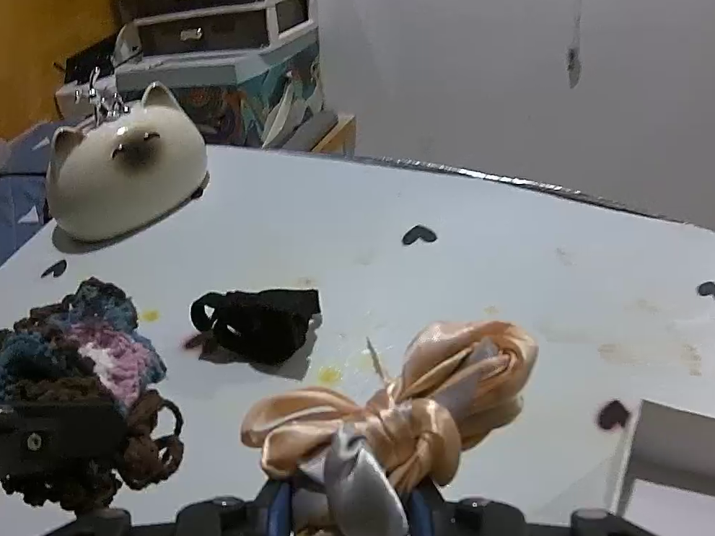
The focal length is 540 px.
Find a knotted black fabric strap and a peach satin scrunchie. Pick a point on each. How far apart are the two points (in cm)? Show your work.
Knotted black fabric strap: pixel (264, 326), depth ≈ 35.5 cm
Peach satin scrunchie: pixel (465, 375), depth ≈ 12.7 cm
Offset in the image plane ≈ 8.9 cm
Depth offset = 35.5 − 12.7 = 22.8 cm
Total distance = √(offset in the image plane² + depth offset²) = √(8.9² + 22.8²) = 24.5 cm
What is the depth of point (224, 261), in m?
0.454
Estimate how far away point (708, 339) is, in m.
0.345
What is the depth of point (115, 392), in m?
0.179
